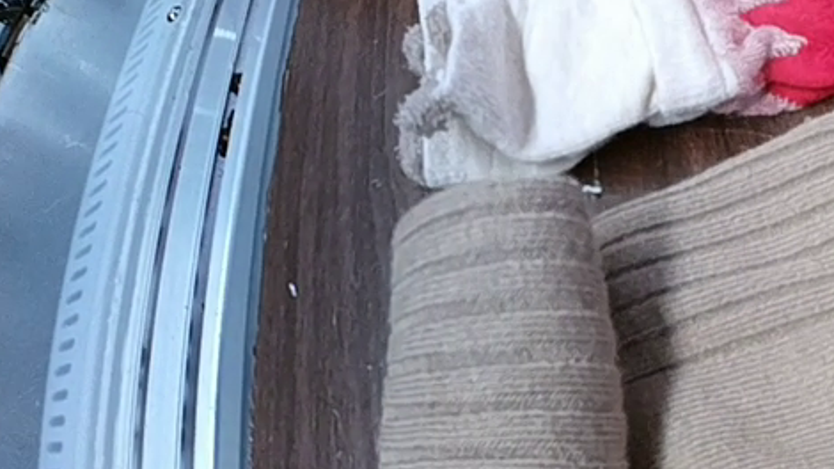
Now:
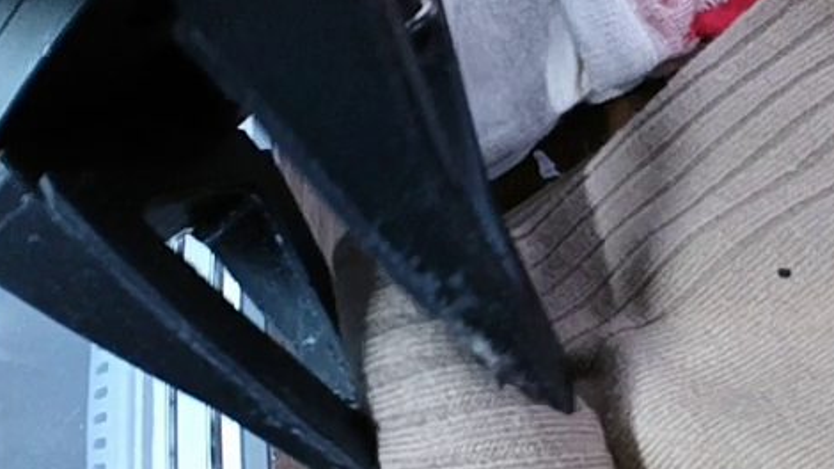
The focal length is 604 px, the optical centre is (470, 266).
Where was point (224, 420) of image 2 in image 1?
[199, 400]
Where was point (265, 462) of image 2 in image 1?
[241, 445]
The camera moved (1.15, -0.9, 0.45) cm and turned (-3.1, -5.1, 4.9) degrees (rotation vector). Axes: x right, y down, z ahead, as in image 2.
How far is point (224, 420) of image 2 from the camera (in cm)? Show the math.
Same point in image 1: (199, 400)
Lens distortion: too large to triangulate
Estimated depth ≈ 16.0 cm
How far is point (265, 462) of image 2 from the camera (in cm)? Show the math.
Same point in image 1: (241, 445)
Lens distortion: too large to triangulate
Estimated depth ≈ 14.8 cm
